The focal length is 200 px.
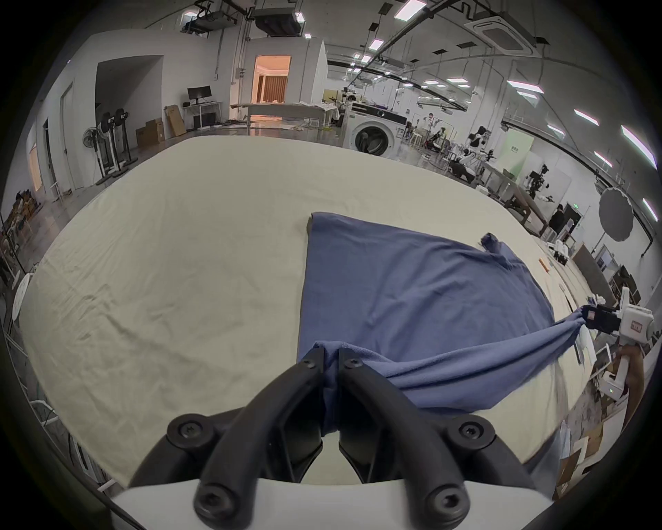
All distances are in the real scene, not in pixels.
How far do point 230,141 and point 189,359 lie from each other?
3.039 ft

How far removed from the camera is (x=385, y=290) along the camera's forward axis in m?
0.273

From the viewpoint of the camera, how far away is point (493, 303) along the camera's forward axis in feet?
0.968

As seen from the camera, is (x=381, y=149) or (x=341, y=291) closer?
(x=341, y=291)

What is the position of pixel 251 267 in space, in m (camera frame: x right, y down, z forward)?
(-0.110, 0.003, 0.254)

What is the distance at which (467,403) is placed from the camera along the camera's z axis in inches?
4.57

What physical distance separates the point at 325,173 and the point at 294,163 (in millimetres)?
117

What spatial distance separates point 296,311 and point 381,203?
0.354 m

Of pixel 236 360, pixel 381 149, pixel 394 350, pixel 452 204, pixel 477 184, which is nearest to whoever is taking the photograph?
pixel 236 360

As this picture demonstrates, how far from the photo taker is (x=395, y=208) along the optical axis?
1.510 feet

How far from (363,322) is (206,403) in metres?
0.197

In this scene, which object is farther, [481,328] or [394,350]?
[481,328]

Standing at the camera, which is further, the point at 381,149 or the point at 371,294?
the point at 381,149

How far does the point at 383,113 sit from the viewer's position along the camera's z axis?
1501mm

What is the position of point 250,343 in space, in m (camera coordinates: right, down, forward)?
(-0.085, 0.083, 0.185)

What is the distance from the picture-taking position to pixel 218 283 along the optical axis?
0.736ft

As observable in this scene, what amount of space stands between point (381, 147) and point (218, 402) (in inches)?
91.39

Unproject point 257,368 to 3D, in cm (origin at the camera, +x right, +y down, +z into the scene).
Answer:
(-7.4, 10.3, 16.9)

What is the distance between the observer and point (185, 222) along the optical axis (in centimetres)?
28.8

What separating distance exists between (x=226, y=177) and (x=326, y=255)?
37.1 centimetres

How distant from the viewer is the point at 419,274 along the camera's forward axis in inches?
12.10

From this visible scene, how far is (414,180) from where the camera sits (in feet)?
2.247

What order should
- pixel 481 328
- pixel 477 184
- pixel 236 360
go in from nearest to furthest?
pixel 236 360
pixel 481 328
pixel 477 184
